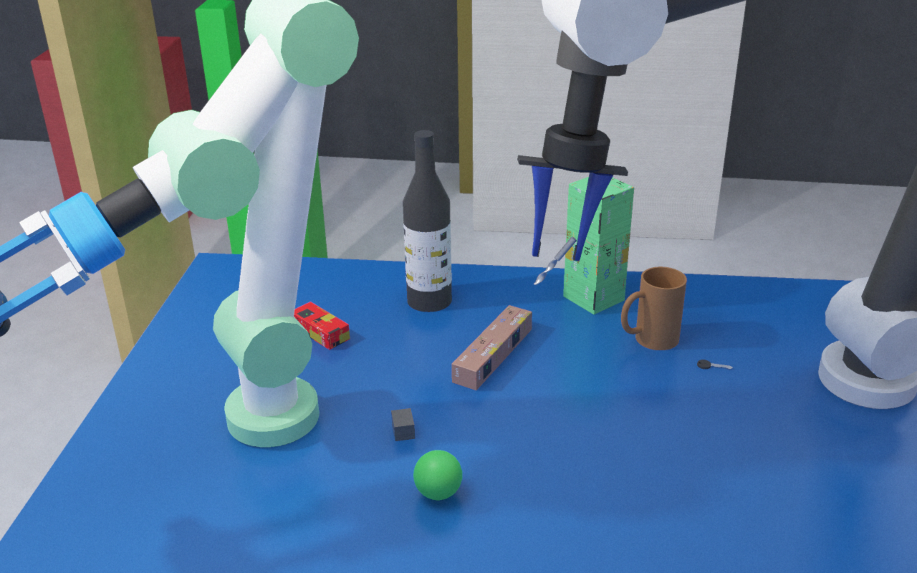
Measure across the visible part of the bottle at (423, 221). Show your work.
True span: about 7.4 cm
Edges: (403, 222), (450, 220)
Span in pixels = sqrt((450 - 403)^2 + (222 - 220)^2) = 47 px
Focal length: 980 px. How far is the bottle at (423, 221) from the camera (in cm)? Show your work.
Distance from the camera = focal length * true span / span in pixels = 980 * 7.4 / 47 = 154.3 cm
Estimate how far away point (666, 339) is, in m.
1.520
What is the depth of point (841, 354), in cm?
145.3
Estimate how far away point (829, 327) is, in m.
1.444
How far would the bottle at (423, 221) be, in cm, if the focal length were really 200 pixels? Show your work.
Distance from the camera = focal length * true span / span in pixels = 200 * 7.4 / 47 = 31.5 cm
